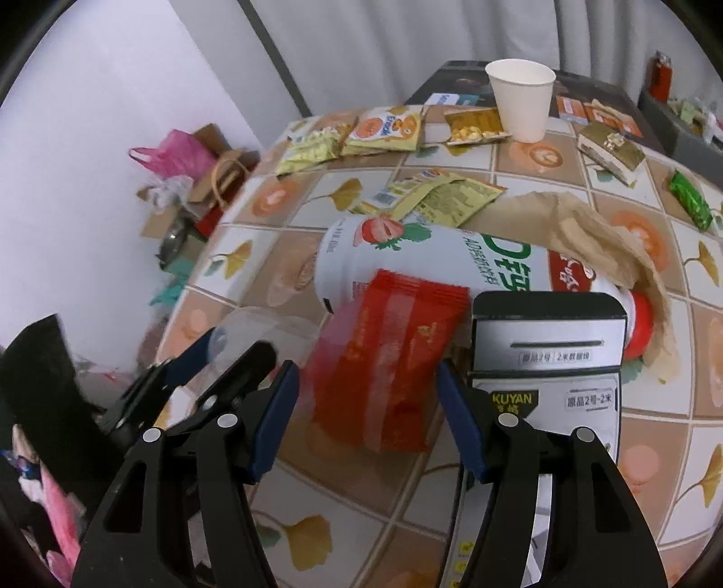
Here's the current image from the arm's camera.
pixel of the white strawberry-drink bottle ... (x=433, y=258)
red snack wrapper position in the image ... (x=388, y=362)
